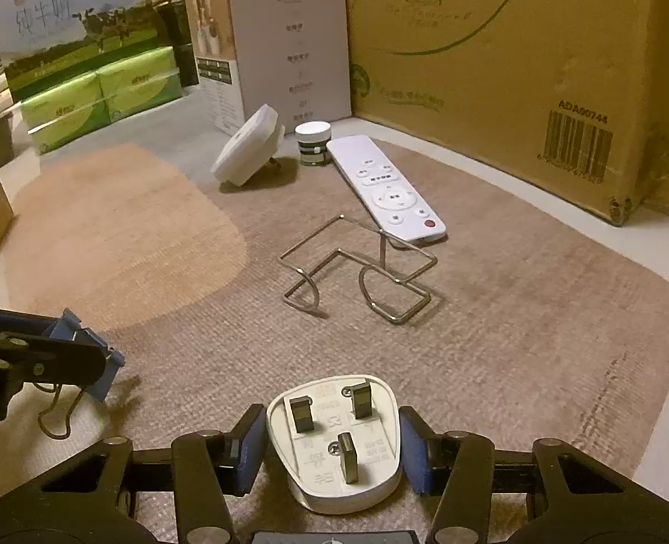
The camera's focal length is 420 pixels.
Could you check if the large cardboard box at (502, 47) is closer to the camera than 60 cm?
Yep.
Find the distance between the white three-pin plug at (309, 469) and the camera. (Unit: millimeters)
122 mm.
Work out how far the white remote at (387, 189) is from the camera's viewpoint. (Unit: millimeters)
294 mm.
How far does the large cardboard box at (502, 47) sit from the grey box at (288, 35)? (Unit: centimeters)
20.9 cm.
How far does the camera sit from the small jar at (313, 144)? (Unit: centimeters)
35.3 cm.
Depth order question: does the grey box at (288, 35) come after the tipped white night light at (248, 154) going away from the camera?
Yep.
